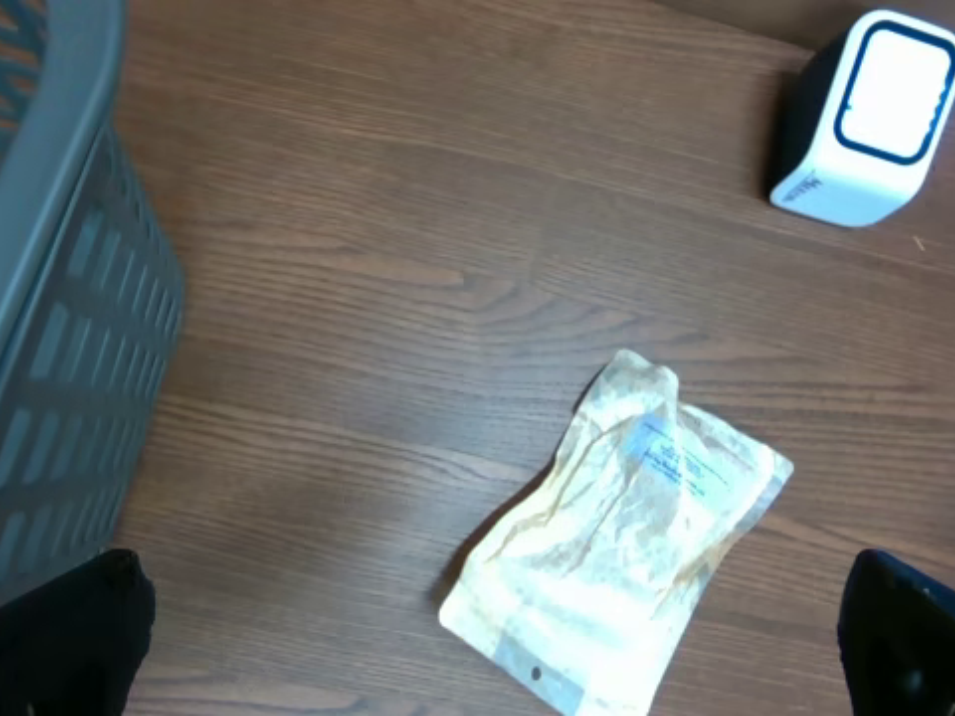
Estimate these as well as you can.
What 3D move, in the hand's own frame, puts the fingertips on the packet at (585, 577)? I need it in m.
Go 0.08 meters to the right, 0.24 meters down and 0.24 meters forward.
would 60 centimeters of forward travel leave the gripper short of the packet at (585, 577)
no
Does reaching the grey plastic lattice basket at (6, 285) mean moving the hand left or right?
Left, judging by the image.
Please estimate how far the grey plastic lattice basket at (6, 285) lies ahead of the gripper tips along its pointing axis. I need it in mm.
Something like 81 millimeters.
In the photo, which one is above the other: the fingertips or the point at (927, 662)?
In the photo, the fingertips are above the point at (927, 662).
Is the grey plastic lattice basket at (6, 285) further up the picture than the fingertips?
Yes.
